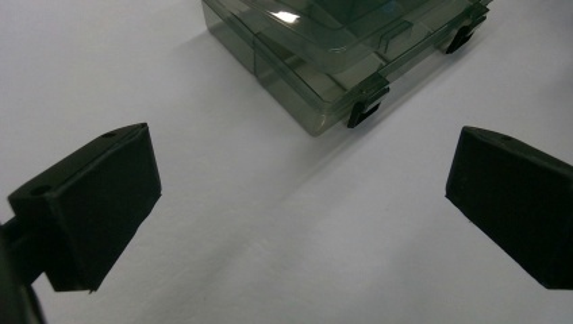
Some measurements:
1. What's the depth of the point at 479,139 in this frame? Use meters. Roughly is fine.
About 0.08 metres
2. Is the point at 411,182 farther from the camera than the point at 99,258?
Yep
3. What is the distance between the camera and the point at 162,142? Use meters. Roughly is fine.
About 0.18 metres
